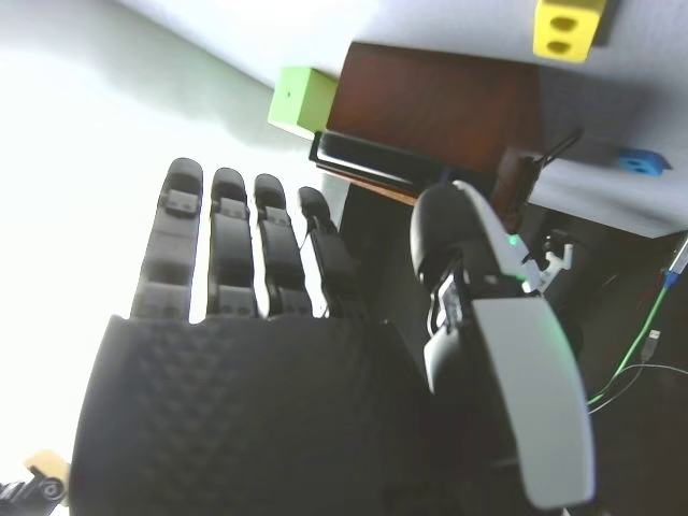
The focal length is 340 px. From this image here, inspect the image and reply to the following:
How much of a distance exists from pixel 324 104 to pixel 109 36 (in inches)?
8.64

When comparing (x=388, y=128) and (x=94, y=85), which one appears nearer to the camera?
(x=388, y=128)

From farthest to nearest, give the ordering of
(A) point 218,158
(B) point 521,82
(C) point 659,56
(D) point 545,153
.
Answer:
(A) point 218,158 > (D) point 545,153 > (B) point 521,82 > (C) point 659,56

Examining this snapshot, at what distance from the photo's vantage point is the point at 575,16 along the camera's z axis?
0.123 m

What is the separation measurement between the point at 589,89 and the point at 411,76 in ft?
0.341

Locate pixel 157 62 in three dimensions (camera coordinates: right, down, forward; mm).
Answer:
(-202, -230, 353)

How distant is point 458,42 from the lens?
188 mm

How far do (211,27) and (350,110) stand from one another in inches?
7.02

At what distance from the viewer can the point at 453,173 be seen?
195 millimetres

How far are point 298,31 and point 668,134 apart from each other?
0.852 feet

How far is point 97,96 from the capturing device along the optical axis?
0.334 m

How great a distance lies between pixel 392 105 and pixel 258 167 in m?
0.322

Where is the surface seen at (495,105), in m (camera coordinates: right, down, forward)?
(0.086, -0.099, 0.194)

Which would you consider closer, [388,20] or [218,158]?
[388,20]

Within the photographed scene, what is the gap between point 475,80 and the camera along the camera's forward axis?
0.648 ft

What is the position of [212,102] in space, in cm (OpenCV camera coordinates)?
(-16.5, -21.6, 41.5)

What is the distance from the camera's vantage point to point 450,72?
0.667 ft

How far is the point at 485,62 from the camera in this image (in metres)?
0.195

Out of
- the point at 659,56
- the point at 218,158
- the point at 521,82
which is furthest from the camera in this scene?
the point at 218,158

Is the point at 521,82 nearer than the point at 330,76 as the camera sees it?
Yes

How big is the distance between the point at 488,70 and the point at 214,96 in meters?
0.343

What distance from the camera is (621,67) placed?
15.6 cm

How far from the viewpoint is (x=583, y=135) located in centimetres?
25.8
